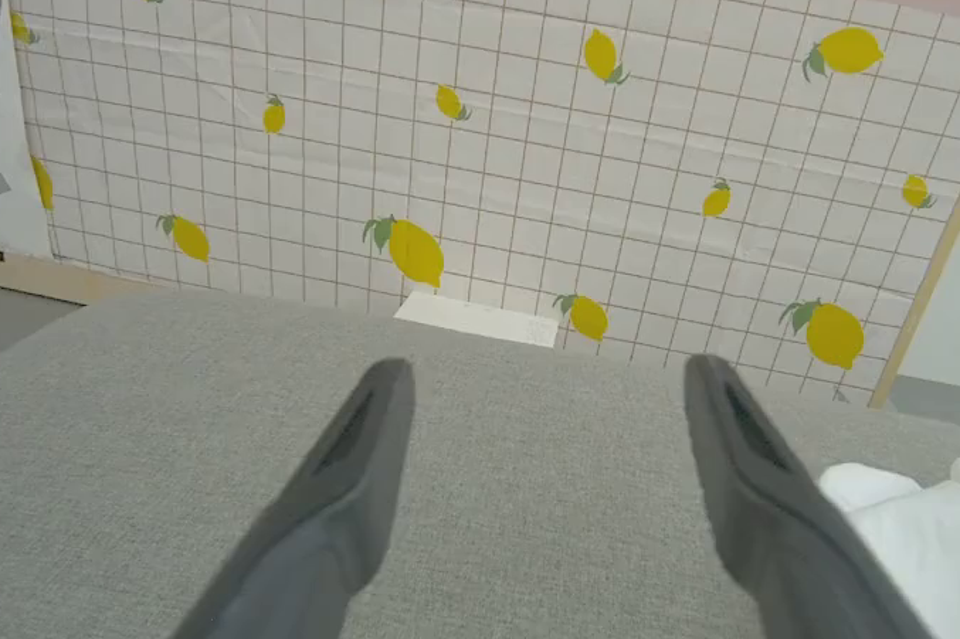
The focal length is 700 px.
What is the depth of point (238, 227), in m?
1.031
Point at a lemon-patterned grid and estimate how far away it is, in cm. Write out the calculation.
Position in the image: (557, 187)
Edge pixels: (19, 52), (946, 214)
Apparent span = √((946 - 19)² + (214 - 52)²) = 941 px
True span ≈ 126.1 cm
Distance = focal length · true span / apparent span = 700 · 126.1 / 941 = 93.8 cm
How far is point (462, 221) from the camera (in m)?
0.975
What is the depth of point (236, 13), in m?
0.894
